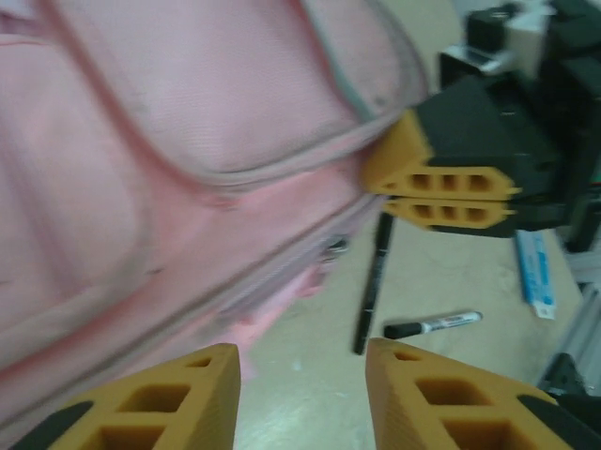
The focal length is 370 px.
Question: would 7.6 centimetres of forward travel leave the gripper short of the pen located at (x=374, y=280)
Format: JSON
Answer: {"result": true}

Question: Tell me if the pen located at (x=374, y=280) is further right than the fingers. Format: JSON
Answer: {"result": true}

